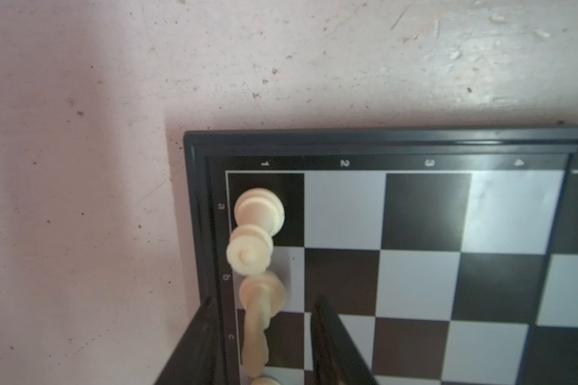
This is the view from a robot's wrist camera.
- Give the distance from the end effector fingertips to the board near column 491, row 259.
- Distance is 8.3 centimeters.
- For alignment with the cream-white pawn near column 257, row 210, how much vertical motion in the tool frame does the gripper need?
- Offset is 2.9 centimeters up.
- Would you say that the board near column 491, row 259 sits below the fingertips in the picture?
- No.
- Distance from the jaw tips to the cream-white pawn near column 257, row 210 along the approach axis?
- 1.6 centimeters or so.
